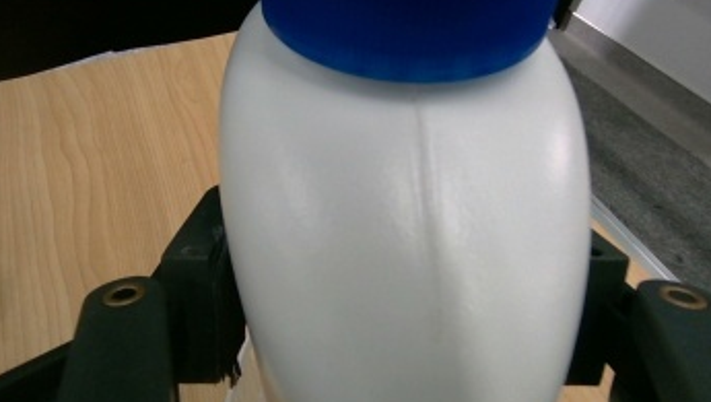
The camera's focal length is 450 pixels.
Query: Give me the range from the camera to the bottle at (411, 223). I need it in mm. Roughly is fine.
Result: It's about 58 mm away.
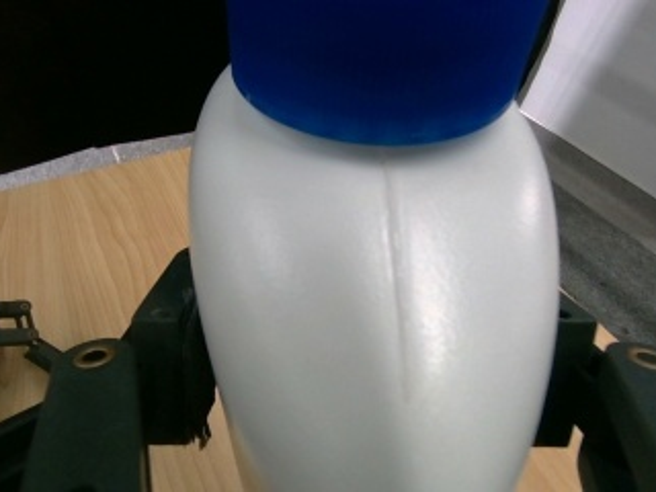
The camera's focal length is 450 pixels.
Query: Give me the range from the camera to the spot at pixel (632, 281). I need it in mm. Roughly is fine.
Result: It's about 1300 mm away.
